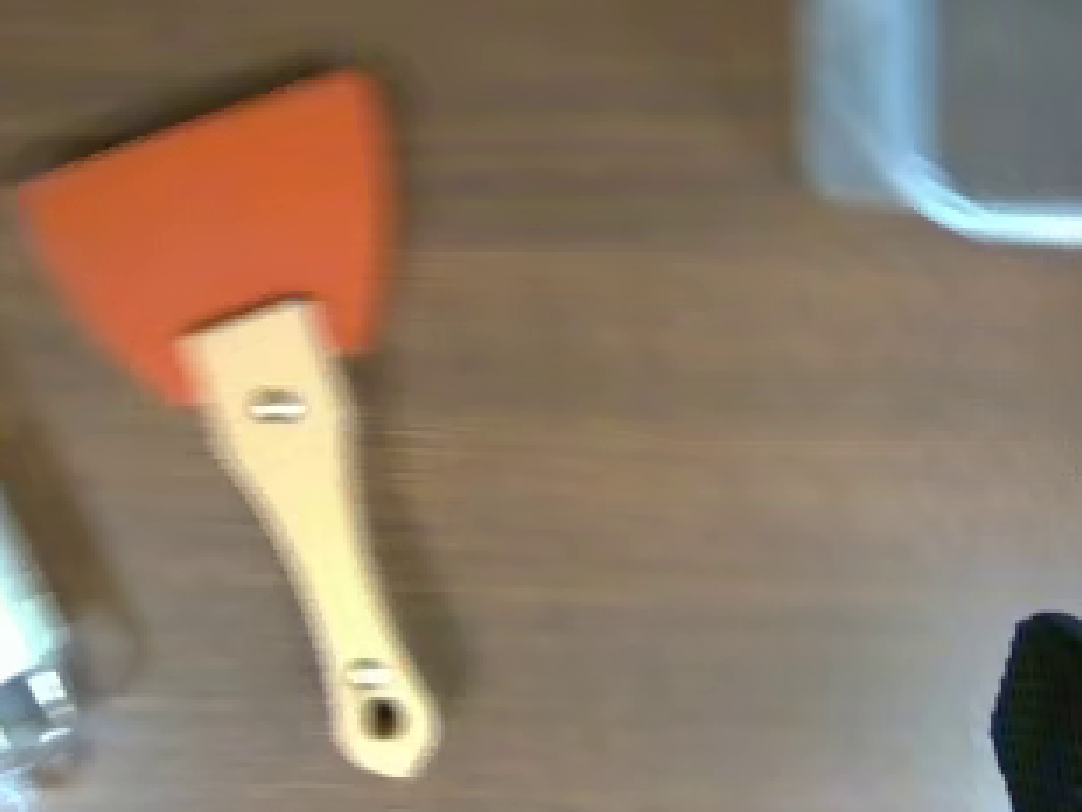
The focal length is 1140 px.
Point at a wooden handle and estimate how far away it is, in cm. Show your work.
Position in the image: (260, 362)
Opposite edges: (245, 318), (411, 775)
Span in the image = √((411 - 245)² + (775 - 318)²) = 486 px
Actual span ≈ 12.8 cm
Depth = focal length × actual span / span in the image = 1140 × 12.8 / 486 = 30.0 cm
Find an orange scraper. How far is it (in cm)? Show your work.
Position in the image: (211, 229)
Opposite edges: (189, 125), (419, 771)
Span in the image = √((419 - 189)² + (771 - 125)²) = 686 px
Actual span ≈ 18.1 cm
Depth = focal length × actual span / span in the image = 1140 × 18.1 / 686 = 30.1 cm
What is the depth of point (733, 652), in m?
0.313
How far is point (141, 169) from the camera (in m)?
0.301
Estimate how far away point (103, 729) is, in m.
0.317
